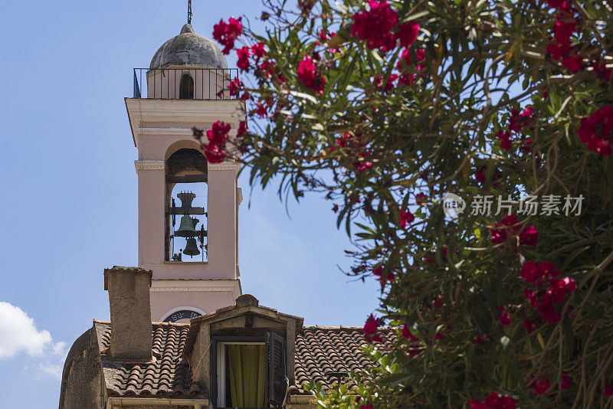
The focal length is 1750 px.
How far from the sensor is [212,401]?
24.6 meters

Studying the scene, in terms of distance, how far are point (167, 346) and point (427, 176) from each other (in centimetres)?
1891

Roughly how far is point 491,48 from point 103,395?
17921 millimetres

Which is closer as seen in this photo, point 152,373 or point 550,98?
point 550,98

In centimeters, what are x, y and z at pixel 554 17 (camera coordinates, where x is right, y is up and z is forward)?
(124, 93, 876)

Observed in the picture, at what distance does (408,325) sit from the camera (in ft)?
29.7

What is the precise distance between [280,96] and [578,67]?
224cm

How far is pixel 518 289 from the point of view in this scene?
9.04 meters

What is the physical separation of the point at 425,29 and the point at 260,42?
1822 mm

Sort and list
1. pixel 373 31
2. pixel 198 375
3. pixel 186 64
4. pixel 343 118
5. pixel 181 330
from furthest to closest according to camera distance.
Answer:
pixel 186 64 > pixel 181 330 > pixel 198 375 > pixel 343 118 > pixel 373 31

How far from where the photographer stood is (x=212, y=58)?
4327 centimetres

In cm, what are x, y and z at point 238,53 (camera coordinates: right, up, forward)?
(-39, 87, 1006)

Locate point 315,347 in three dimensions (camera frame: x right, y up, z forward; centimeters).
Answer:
(14, -229, 2808)

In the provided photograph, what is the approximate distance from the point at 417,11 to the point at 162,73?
34.5 metres

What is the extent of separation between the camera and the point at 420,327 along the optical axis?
928cm

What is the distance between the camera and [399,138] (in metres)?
8.95

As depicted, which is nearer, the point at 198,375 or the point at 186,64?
the point at 198,375

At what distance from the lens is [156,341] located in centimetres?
2824

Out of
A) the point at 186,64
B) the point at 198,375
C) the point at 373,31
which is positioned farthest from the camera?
the point at 186,64

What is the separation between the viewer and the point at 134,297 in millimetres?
27265

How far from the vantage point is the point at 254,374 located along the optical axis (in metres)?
25.9

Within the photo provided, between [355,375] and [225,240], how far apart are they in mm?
26154

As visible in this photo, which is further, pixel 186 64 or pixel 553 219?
pixel 186 64
